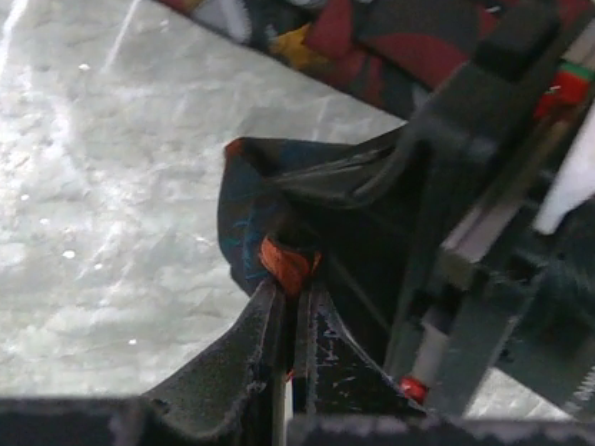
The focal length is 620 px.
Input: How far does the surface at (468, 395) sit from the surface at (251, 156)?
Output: 9.4 cm.
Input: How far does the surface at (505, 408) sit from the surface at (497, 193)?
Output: 22.8 cm.
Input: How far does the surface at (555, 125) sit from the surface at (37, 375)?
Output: 21.4 cm.
